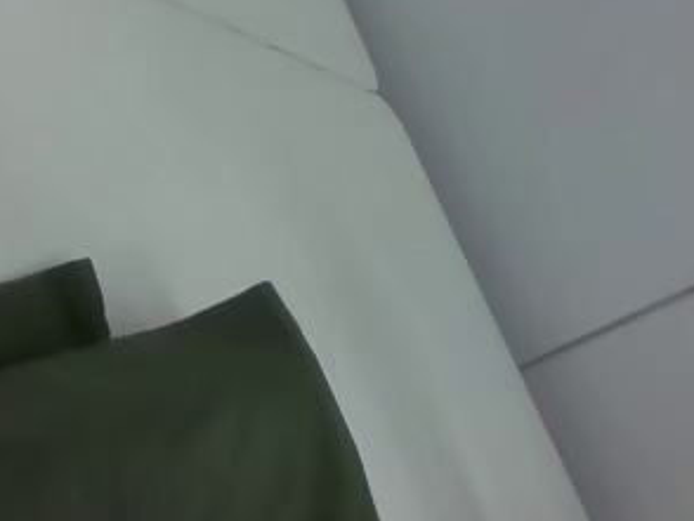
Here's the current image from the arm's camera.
- does the spot at pixel (593, 298) sit further than 51 inches away from the lens
- no
- Which has the lower depth value, the spot at pixel (636, 140) or the spot at pixel (322, 430)?
- the spot at pixel (322, 430)
- From the camera, how far is the spot at pixel (187, 208)? (in inches)
- approximately 23.2 inches
- Let me know the depth of the spot at pixel (508, 187). (in inches)
- approximately 36.8 inches
- Looking at this photo, is the spot at pixel (239, 343) or the spot at pixel (109, 114) farther from where the picture was taken?
- the spot at pixel (109, 114)
